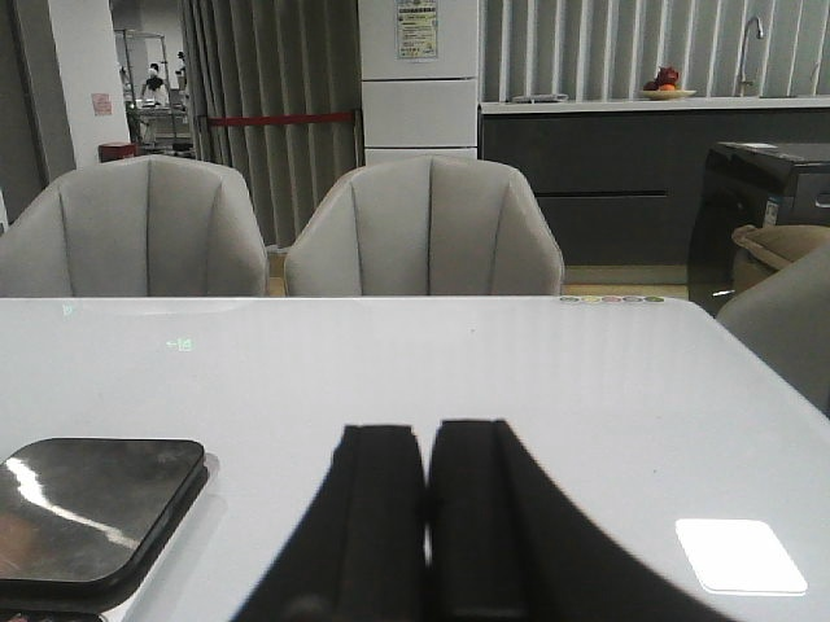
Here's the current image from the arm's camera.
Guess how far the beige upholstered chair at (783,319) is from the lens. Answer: I'd say 74.6 centimetres.
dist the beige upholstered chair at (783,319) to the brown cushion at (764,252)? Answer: Somewhere around 87.9 centimetres.
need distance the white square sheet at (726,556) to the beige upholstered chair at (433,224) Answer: They're about 85.6 centimetres apart.
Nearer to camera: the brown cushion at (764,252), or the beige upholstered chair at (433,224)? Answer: the beige upholstered chair
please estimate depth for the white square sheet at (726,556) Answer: Roughly 39.8 centimetres from the viewpoint.
